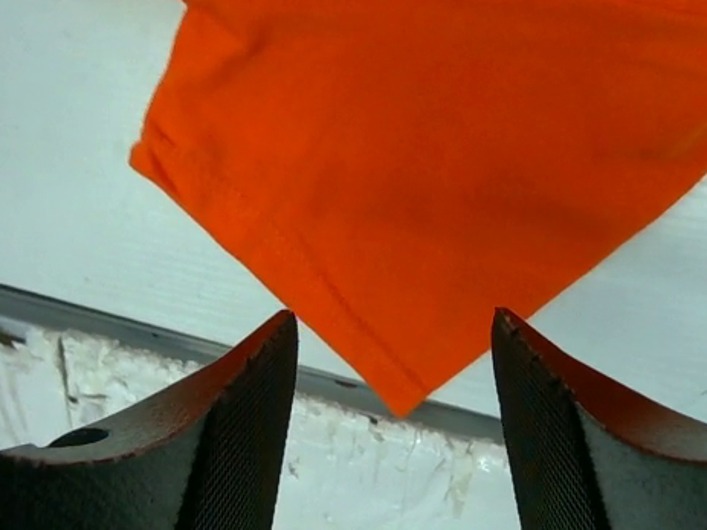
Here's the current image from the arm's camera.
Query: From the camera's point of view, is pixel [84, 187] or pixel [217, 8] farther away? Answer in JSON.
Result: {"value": "pixel [84, 187]"}
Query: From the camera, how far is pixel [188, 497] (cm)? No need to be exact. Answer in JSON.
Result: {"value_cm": 7}
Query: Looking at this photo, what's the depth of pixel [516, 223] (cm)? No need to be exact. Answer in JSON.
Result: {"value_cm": 20}
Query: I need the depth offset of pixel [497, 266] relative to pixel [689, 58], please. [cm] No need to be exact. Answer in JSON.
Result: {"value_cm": 5}
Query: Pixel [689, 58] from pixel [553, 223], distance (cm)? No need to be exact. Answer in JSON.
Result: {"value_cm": 7}
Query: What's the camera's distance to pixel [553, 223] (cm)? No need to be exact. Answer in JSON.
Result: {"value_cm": 20}
